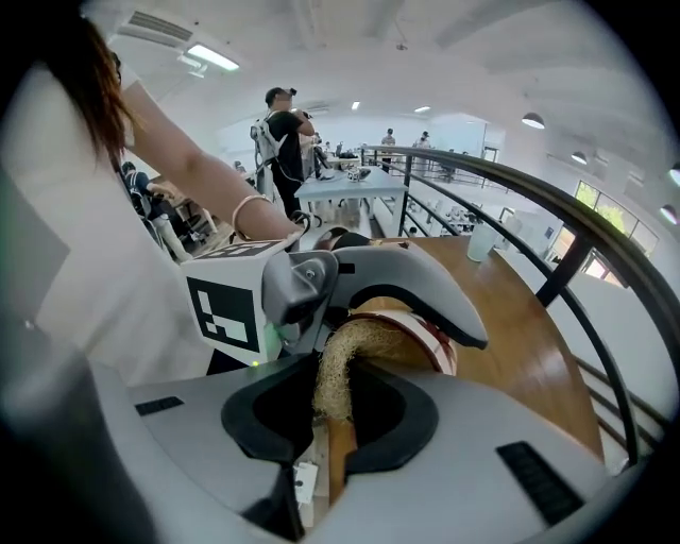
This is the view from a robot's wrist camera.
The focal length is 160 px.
nearer the camera? pixel x=322, y=294 or pixel x=451, y=163
pixel x=322, y=294
distance from camera to pixel x=344, y=373? Answer in metres.
0.090
Please give distance of pixel x=322, y=294 from pixel x=344, y=373. Answer in metres.
0.051
